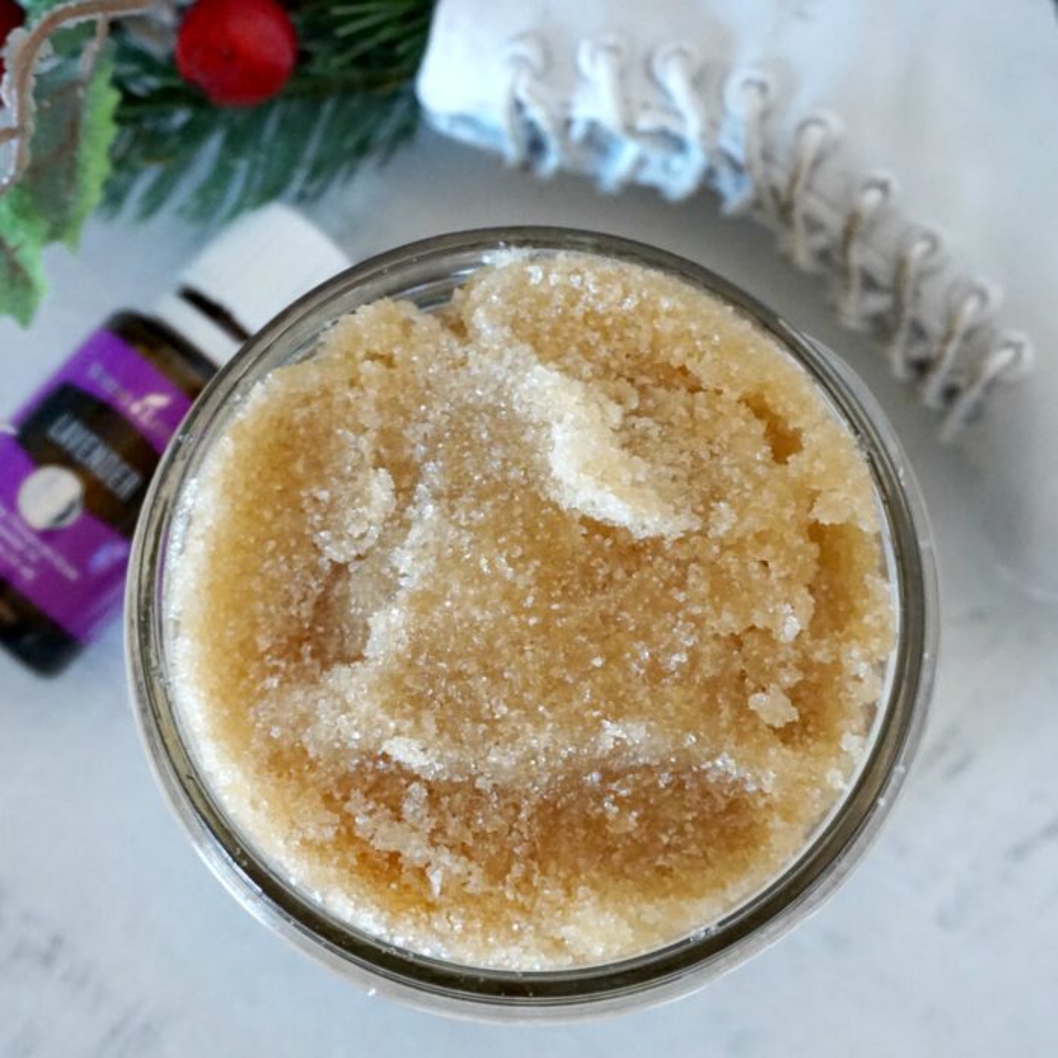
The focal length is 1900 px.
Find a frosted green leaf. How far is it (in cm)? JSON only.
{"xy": [70, 147], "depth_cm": 22.4}
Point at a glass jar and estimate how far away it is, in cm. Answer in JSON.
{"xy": [488, 984], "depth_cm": 20.0}
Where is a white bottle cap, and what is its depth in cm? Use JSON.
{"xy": [248, 278], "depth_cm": 23.3}
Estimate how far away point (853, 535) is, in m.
0.193
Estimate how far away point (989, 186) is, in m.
0.231
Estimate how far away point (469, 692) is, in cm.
18.7
